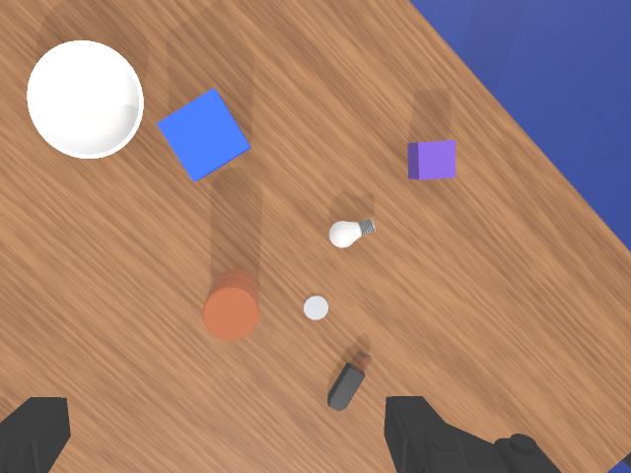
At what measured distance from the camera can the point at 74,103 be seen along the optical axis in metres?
0.37

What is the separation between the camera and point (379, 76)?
0.40 meters

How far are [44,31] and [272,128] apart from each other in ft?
0.61

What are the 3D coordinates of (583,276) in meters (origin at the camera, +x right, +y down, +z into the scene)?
(0.225, 0.034, 0.442)

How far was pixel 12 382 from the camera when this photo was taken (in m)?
0.40

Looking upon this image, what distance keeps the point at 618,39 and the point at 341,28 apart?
3.870 ft

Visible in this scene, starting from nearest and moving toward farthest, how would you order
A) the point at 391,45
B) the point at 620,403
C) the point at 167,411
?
the point at 391,45, the point at 167,411, the point at 620,403

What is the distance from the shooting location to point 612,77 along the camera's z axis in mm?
1288

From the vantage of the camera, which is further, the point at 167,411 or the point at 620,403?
the point at 620,403

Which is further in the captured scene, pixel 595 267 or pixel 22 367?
pixel 595 267

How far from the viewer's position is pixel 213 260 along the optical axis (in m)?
0.41

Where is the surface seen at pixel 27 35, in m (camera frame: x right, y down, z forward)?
(-0.218, -0.152, 0.362)

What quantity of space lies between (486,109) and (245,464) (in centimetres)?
36.2

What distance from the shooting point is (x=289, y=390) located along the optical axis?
43.1 centimetres

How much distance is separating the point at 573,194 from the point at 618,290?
0.309 ft

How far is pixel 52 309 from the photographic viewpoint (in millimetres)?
398

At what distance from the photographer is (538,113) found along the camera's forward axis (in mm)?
1283

